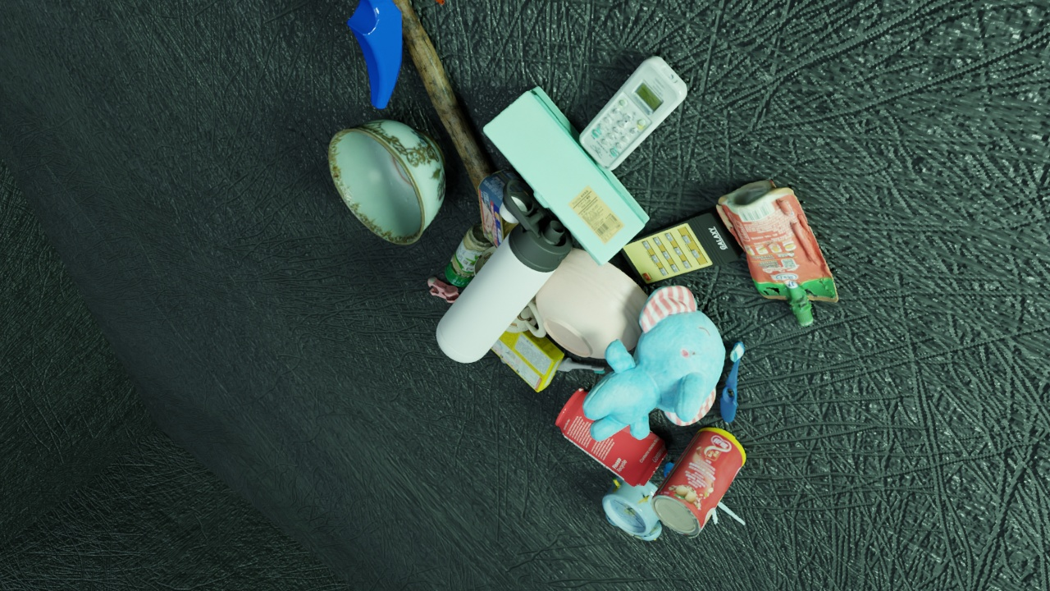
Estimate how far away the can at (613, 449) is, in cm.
101.4
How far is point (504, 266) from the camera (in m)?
0.820
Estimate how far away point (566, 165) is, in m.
0.746
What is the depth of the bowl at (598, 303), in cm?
86.3
